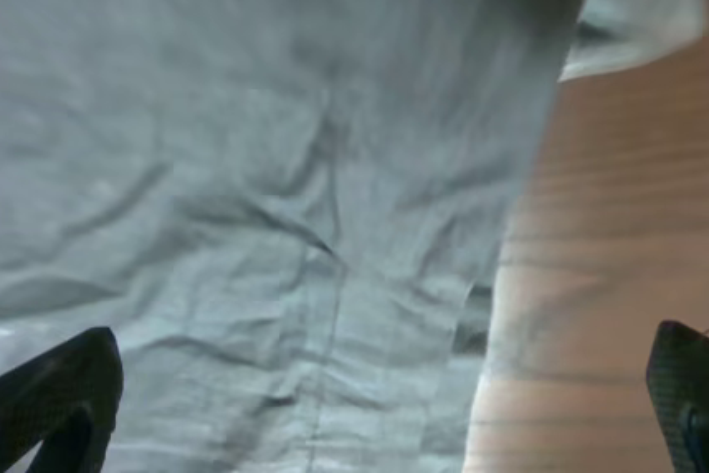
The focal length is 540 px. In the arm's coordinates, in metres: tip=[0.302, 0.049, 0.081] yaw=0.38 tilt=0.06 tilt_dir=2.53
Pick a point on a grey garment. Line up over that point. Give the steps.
Grey garment: at (207, 75)
Spot straight below the gripper: (391, 176)
Error right in the image: about -0.059 m
Error up in the image: about 0.034 m
Image right, in the arm's axes = (cos(yaw), sin(yaw)) = (cos(0.38), sin(0.38)) = (0.929, 0.371)
Image up, in the arm's axes = (-sin(yaw), cos(yaw)) = (-0.371, 0.929)
Move = error right * image right + error up * image up = -0.059 * (0.929, 0.371) + 0.034 * (-0.371, 0.929) = (-0.067, 0.010) m
New position = tip + move = (0.302, 0.049) + (-0.067, 0.010) = (0.235, 0.059) m
Length of the move = sqrt((-0.067)^2 + 0.010^2) = 0.068 m
Lined up already (within 0.02 m)? 0.068 >= 0.02, so no
